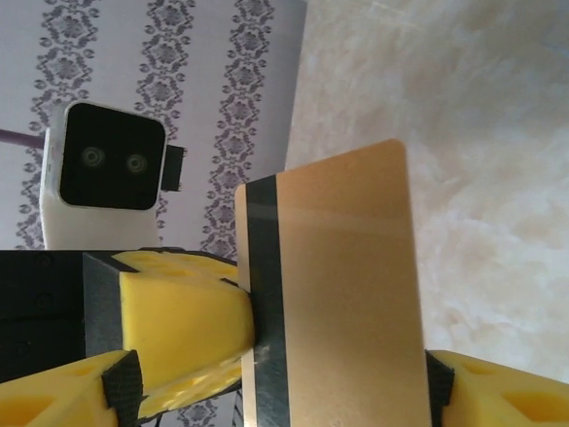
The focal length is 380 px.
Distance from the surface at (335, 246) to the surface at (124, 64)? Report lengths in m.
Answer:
It comes to 0.604 m.
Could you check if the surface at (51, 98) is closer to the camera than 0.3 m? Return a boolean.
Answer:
False
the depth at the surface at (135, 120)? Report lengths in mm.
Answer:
Approximately 166 mm.
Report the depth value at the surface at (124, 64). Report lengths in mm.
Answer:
581 mm.
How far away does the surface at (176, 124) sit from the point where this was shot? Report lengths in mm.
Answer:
617 mm or so.
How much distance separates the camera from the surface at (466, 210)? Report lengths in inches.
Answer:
About 11.4 in.
